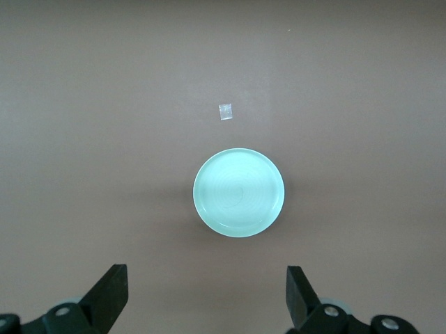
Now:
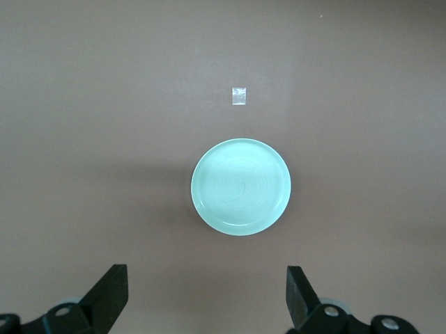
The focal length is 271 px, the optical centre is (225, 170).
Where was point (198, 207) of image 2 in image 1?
[202, 214]
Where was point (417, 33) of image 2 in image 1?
[383, 31]
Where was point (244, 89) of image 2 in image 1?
[229, 105]
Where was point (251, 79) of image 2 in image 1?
[234, 95]
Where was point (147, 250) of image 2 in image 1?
[162, 259]
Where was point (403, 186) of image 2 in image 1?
[395, 174]
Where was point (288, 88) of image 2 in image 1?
[269, 98]
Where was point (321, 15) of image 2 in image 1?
[289, 30]
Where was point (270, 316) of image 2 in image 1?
[283, 312]
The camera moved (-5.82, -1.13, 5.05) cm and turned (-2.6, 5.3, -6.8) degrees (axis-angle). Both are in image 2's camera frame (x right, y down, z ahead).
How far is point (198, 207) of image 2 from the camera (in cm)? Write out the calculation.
Same point in image 1: (202, 214)
Lens distortion: small
Corrected for the turn = (202, 214) rotated by (2.6, -5.3, 6.8) degrees = (172, 197)
Parallax in x = 172 - 198 = -26 px
Pixels from centre = 172 - 225 = -53 px
Depth = (focal length * move right - pixels from centre * move ahead) / parallax = (271 * (-5.82) - (-53) * 5.05) / (-26) = (-1577.22 - (-267.65)) / (-26) = -1309.57 / (-26) = 50.4 cm
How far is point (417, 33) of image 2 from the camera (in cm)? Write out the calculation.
Same point in image 1: (383, 31)
Lens distortion: small
Corrected for the turn = (383, 31) rotated by (2.6, -5.3, 6.8) degrees = (369, 41)
Parallax in x = 369 - 417 = -48 px
Pixels from centre = 369 - 225 = 144 px
Depth = (focal length * move right - pixels from centre * move ahead) / parallax = (271 * (-5.82) - 144 * 5.05) / (-48) = (-1577.22 - 727.2) / (-48) = -2304.42 / (-48) = 48.0 cm
